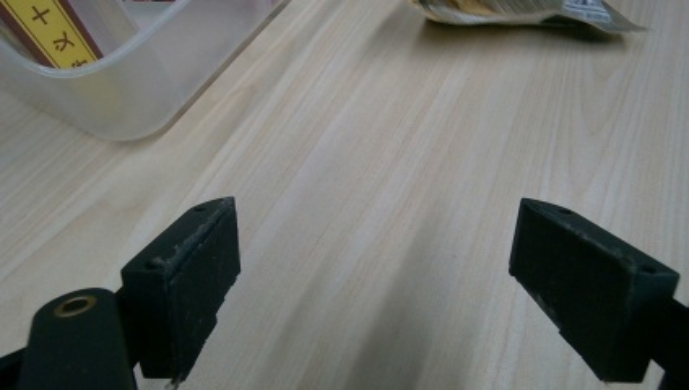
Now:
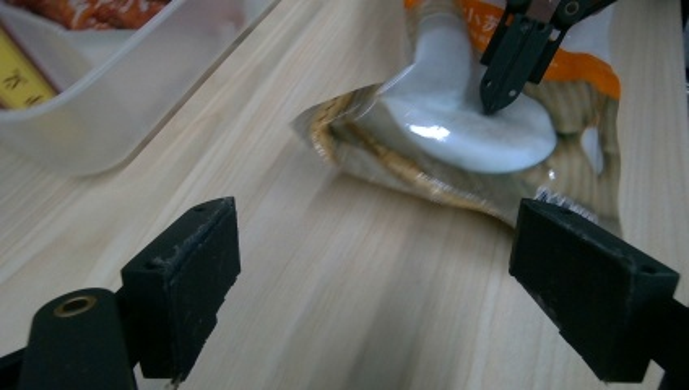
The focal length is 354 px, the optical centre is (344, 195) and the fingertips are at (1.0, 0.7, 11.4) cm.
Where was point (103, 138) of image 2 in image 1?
[143, 104]
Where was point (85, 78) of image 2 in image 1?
[130, 41]
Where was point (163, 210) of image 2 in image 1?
[199, 178]
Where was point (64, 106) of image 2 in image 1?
[108, 68]
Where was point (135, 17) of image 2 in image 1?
out of view
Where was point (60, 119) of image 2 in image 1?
[104, 82]
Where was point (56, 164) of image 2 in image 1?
[97, 129]
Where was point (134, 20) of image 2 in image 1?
out of view
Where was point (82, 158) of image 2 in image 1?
[121, 124]
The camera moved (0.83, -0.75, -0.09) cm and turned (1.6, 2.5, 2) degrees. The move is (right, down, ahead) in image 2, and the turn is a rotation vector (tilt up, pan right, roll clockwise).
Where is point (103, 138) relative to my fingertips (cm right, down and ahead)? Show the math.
In image 1: (143, 104)
Lens distortion: small
Corrected for the turn = (143, 104) rotated by (-1.6, -2.5, -2) degrees = (120, 120)
Shift in y = 120 - 138 = -18 px
Pixels from centre = 120 - 195 = -75 px
Depth = (focal length * move down - pixels from centre * move ahead) / shift = (354 * (-0.75) - (-75) * (-0.09)) / (-18) = (-265.5 - 6.75) / (-18) = -272.25 / (-18) = 15.1 cm
Right of the camera: about -10.4 cm
Down from the camera: about -2.4 cm
Offset = (right, down, depth) - fingertips = (-10.4, -2.4, 15.1) - (1.0, 0.7, 11.4) = (-11.4, -3.1, 3.7) cm
If I closed now, would that point be between the fingertips? no
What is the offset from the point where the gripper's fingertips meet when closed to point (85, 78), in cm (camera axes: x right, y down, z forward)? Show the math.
In image 1: (130, 41)
Lens distortion: small
Corrected for the turn = (130, 41) rotated by (-1.6, -2.5, -2) degrees = (106, 56)
Shift in y = 56 - 78 = -22 px
Pixels from centre = 56 - 195 = -139 px
Depth = (focal length * move down - pixels from centre * move ahead) / shift = (354 * (-0.75) - (-139) * (-0.09)) / (-22) = (-265.5 - 12.51) / (-22) = -278.01 / (-22) = 12.6 cm
Right of the camera = (x - centre x) * depth / focal length = (85 - 344) * 12.6 / 354 = -9.2 cm
Down from the camera = (y - centre y) * depth / focal length = (78 - 195) * 12.6 / 354 = -4.2 cm
Offset = (right, down, depth) - fingertips = (-9.2, -4.2, 12.6) - (1.0, 0.7, 11.4) = (-10.2, -4.9, 1.2) cm
If I closed now, would that point be between the fingertips? no
